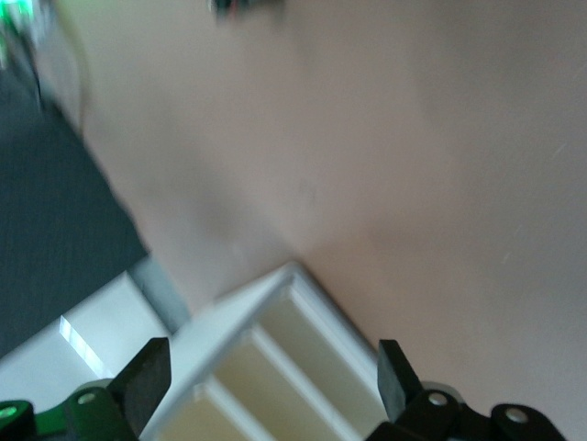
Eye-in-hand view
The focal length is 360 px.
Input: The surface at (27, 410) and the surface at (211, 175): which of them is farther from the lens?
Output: The surface at (211, 175)
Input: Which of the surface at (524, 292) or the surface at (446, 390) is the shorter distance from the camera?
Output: The surface at (446, 390)
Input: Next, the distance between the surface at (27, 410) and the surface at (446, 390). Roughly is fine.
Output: About 0.12 meters
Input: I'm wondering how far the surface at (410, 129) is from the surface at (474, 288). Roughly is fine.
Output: About 0.14 meters
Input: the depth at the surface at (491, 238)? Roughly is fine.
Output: About 0.25 meters
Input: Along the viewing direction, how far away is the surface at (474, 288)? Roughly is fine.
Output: About 0.28 meters
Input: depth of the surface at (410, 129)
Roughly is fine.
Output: About 0.24 meters
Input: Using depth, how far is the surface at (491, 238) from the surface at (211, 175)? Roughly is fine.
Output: About 0.31 meters
